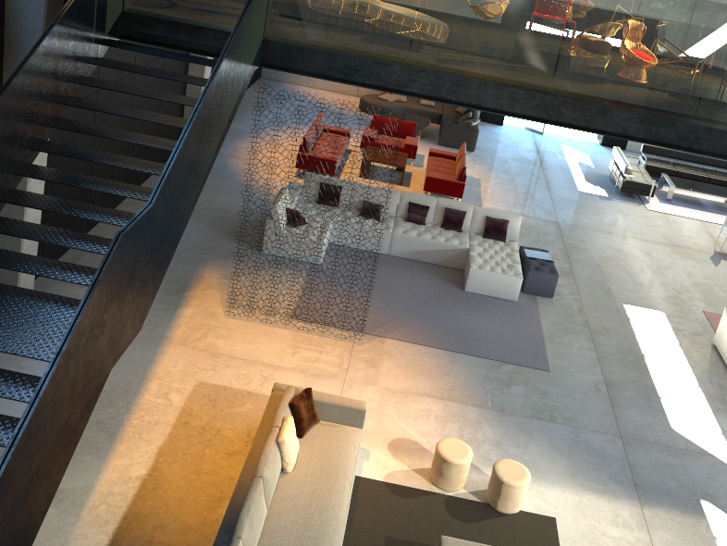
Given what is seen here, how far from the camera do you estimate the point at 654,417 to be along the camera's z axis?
10778 mm

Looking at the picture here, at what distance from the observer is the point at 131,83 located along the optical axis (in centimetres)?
1287

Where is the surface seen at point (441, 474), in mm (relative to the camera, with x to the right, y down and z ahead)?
(824, 2076, 8856)

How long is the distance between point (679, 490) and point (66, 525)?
21.3ft

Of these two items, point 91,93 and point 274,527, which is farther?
point 91,93

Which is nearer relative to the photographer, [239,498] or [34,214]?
[239,498]

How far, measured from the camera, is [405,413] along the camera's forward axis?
9.99 m

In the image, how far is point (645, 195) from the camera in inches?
729

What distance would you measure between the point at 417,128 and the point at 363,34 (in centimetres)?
394

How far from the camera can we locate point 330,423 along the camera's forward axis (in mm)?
8974

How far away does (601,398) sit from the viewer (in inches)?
432

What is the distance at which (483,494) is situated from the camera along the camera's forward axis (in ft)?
29.4

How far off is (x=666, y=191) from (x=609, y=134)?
10996 mm

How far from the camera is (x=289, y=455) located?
8134mm

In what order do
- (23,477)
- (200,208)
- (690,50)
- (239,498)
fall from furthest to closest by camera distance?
1. (690,50)
2. (200,208)
3. (239,498)
4. (23,477)

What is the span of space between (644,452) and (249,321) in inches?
207

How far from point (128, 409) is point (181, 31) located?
4.41 metres

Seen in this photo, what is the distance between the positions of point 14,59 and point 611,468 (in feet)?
26.9

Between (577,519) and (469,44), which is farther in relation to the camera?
(469,44)

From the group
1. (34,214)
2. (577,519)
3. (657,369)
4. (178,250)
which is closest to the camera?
(577,519)

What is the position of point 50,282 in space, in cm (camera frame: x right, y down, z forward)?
(-421, 11, 1122)

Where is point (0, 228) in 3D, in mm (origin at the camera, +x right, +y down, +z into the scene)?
(-3343, -424, 7616)

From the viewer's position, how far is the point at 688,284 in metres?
14.8
